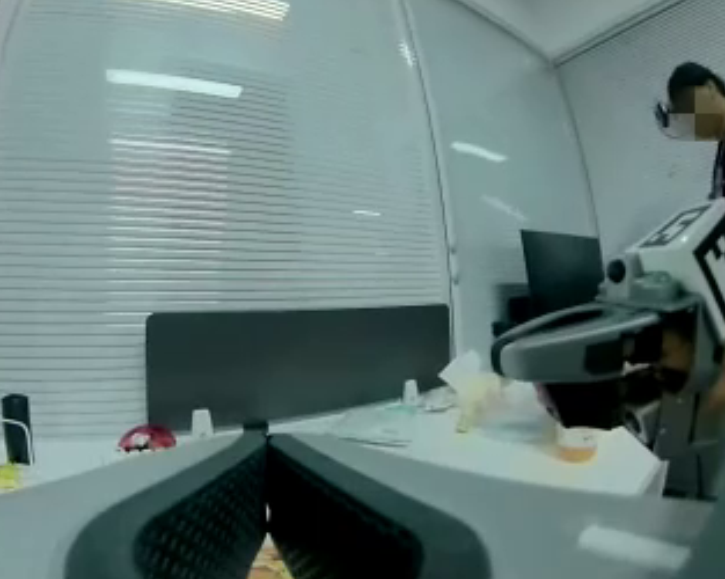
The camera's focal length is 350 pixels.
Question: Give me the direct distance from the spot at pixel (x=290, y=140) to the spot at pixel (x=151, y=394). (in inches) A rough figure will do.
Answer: 27in.

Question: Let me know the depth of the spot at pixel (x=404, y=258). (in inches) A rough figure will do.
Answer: 40in.

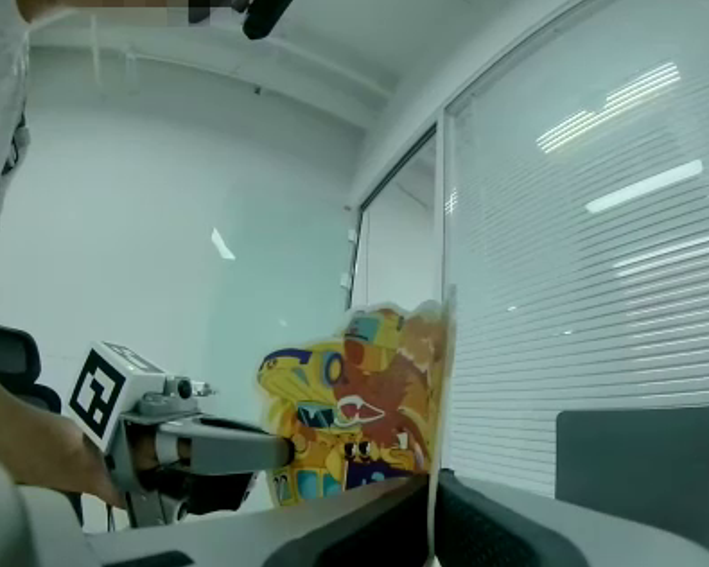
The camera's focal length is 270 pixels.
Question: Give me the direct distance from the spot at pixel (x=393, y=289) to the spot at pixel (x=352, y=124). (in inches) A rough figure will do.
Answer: 60in.

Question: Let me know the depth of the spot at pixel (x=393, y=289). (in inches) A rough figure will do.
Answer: 82in.

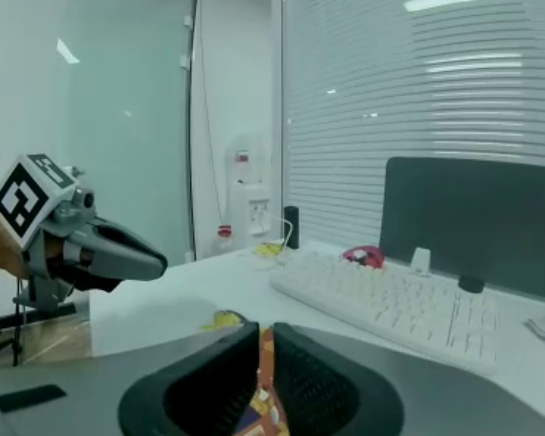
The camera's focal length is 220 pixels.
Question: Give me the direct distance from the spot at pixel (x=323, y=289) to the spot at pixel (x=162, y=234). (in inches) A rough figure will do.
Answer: 57in.

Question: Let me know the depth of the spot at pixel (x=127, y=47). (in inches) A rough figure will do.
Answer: 42in.

